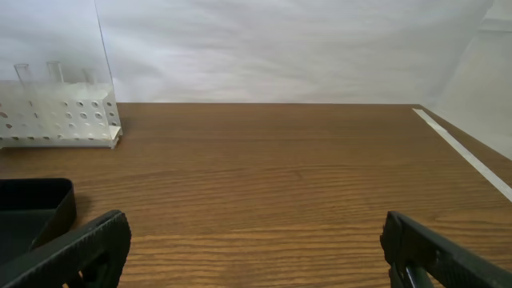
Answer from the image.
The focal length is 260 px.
Query: To drag the white rack at (56, 114) toward the middle of the image, which side of it do you hold, left or right?
Result: Right.
Query: Which side of the image, right or left, is nearer to the white rack at (56, 114)?
Result: Left.
